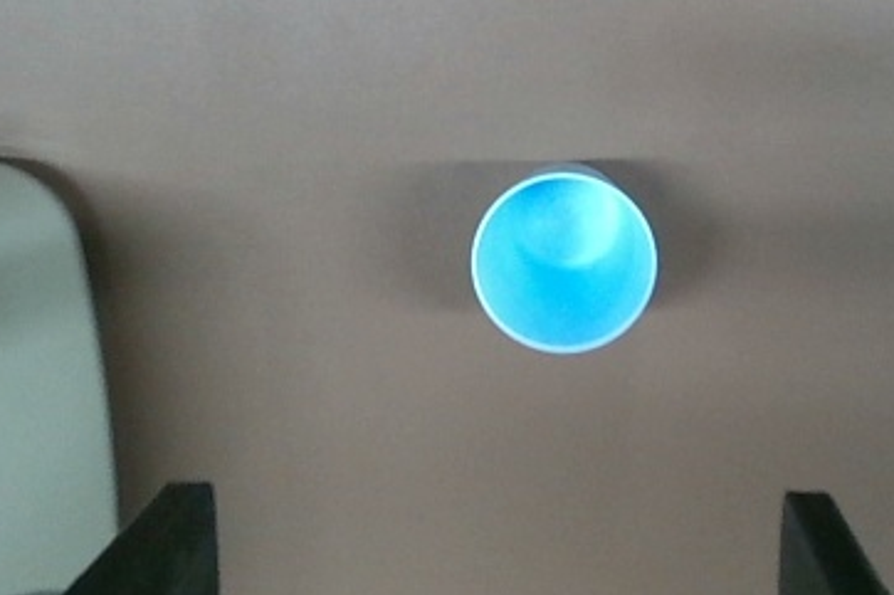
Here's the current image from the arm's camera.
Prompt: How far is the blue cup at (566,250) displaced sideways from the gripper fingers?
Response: Right 0.013 m.

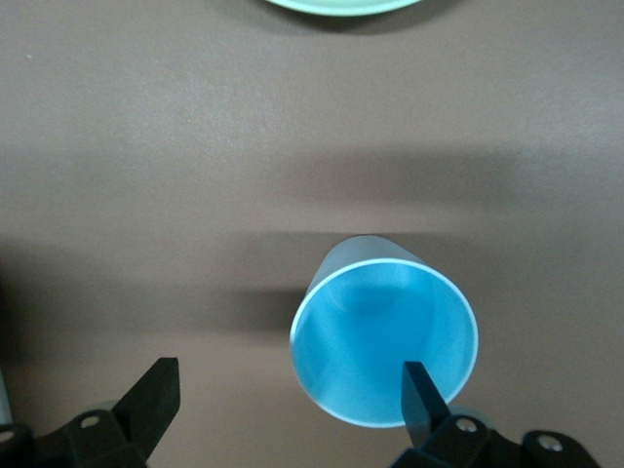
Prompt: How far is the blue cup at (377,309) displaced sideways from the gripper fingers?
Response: Right 0.049 m.

